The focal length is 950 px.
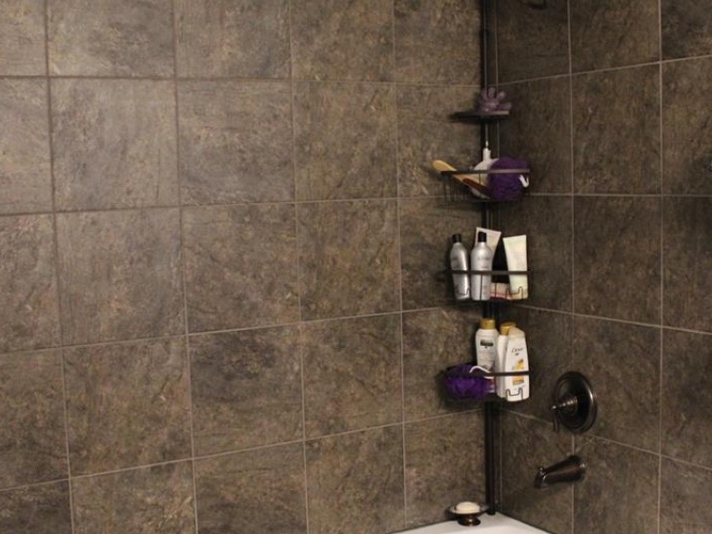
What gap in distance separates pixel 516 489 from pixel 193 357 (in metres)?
1.09

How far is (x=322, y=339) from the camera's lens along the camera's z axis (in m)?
2.74

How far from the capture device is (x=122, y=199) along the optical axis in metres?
2.45

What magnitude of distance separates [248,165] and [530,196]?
0.83 m

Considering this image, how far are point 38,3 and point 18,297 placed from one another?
2.35 feet

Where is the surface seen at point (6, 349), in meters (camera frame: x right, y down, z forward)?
(-0.85, 0.20, 2.34)

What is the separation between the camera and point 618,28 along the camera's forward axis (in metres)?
2.46

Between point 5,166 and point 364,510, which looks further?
point 364,510

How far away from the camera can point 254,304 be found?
8.61 feet

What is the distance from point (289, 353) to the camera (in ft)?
8.81

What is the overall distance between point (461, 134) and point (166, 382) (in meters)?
1.17

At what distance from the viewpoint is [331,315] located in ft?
9.00

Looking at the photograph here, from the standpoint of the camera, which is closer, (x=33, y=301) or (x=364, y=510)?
(x=33, y=301)

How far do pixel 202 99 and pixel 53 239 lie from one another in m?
0.53

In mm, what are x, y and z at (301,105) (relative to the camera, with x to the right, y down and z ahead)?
(-151, -450, 2661)

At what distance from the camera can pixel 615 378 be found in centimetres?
253

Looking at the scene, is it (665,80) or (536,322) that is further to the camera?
(536,322)

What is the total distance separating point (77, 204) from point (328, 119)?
739 mm

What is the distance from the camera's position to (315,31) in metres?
2.66

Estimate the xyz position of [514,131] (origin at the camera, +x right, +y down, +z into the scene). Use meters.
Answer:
(0.47, -0.41, 2.85)

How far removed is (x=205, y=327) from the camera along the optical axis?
256 cm
